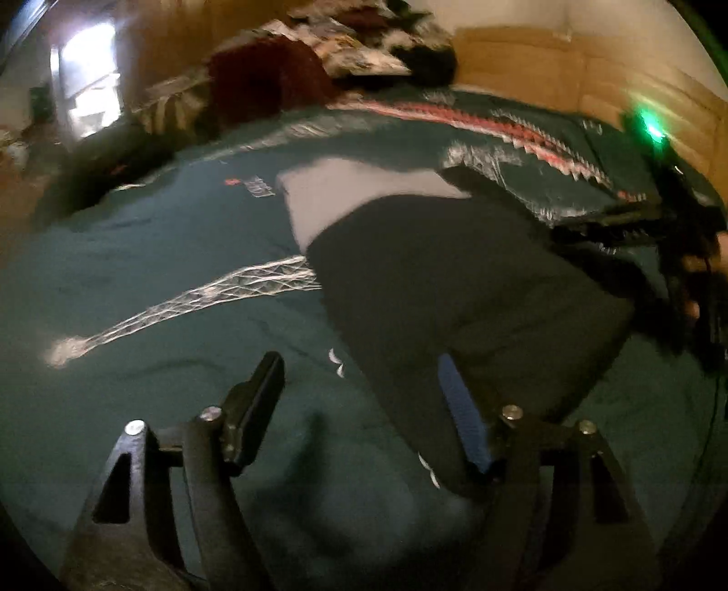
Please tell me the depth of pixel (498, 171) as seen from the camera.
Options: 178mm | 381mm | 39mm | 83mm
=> 381mm
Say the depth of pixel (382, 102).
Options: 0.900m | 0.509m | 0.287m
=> 0.900m
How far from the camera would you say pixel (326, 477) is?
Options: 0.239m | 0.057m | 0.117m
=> 0.117m
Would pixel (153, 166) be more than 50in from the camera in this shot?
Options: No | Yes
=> No
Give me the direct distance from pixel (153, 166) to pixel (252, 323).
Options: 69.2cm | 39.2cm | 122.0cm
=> 69.2cm
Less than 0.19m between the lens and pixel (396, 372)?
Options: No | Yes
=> Yes
